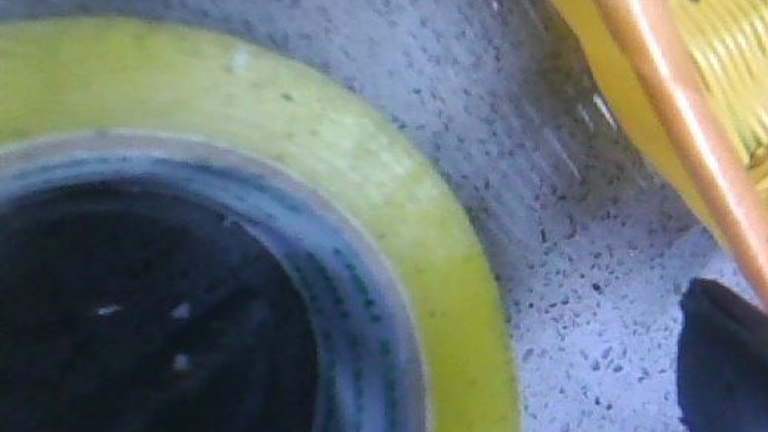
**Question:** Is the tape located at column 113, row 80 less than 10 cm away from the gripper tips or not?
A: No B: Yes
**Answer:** B

